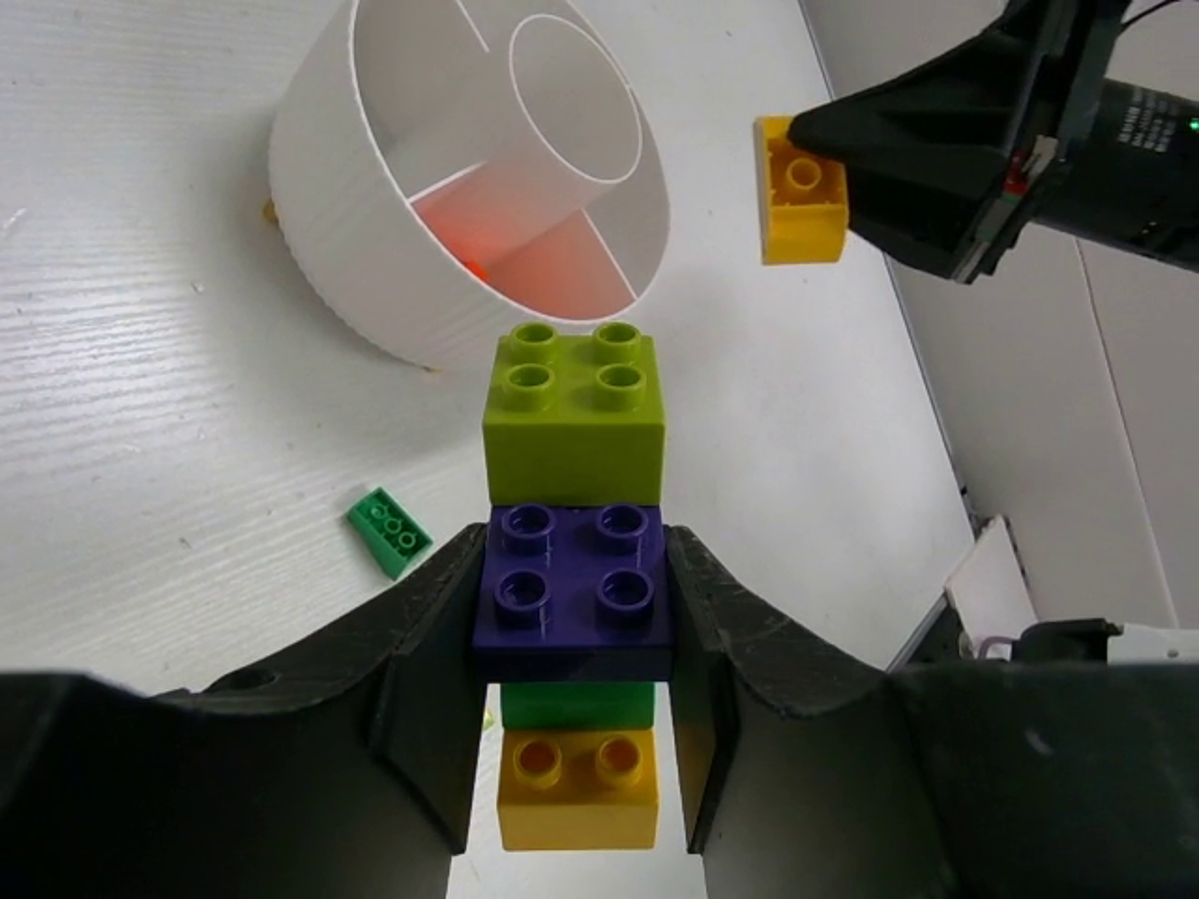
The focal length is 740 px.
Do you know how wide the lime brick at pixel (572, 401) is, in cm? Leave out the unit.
3.2
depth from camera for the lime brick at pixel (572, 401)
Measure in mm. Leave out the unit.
133
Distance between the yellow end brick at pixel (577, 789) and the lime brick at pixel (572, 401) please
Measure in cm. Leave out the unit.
7.4
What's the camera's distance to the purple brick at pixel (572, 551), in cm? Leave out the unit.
12.8
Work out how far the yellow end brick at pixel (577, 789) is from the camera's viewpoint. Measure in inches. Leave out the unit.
5.5
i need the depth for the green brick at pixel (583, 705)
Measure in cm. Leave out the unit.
13.8
